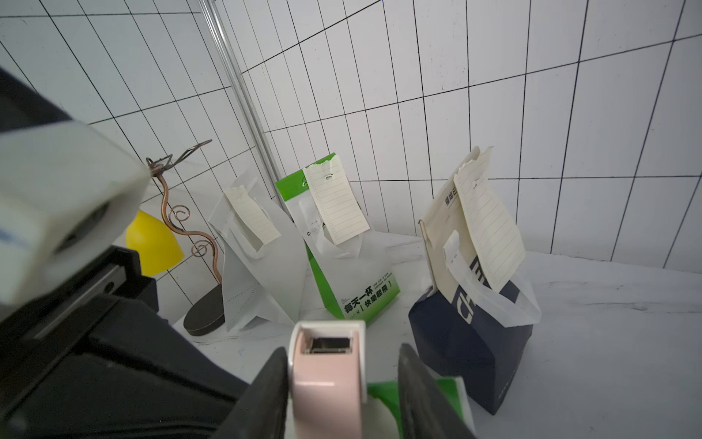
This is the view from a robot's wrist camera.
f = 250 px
Relative to the camera, the stapler @ (326, 379) sits at a depth of 8.4 centimetres.
The distance between the camera and the spot at pixel (473, 132) comes out to 44.3 centimetres.
Looking at the spot at pixel (512, 273) and the spot at pixel (384, 42), the camera sits closer to the spot at pixel (512, 273).
